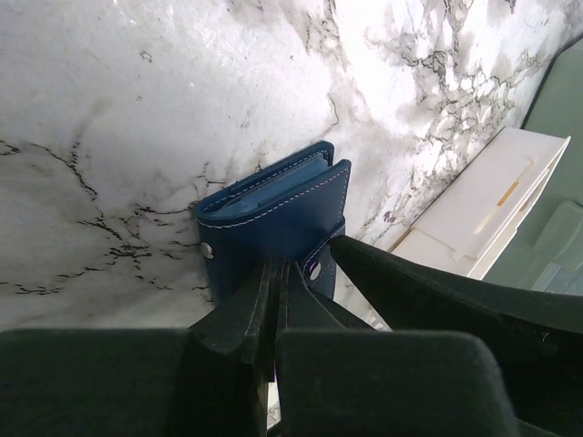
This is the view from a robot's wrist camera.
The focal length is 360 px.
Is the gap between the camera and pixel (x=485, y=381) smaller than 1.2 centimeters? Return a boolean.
False
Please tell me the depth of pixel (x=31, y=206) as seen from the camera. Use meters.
From the lens, pixel (x=31, y=206) is about 0.089 meters away.
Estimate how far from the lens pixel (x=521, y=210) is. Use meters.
Pixel (x=521, y=210) has a depth from the camera of 0.415 meters.
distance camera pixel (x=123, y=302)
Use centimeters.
Pixel (x=123, y=302) sits 12.5 centimeters from the camera.
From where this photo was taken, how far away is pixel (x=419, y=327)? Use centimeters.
Pixel (x=419, y=327) has a depth from the camera of 16.1 centimeters.
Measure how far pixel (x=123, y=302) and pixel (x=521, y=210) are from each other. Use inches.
The Euclidean distance from pixel (x=123, y=302) to pixel (x=521, y=210) measures 17.3 inches.
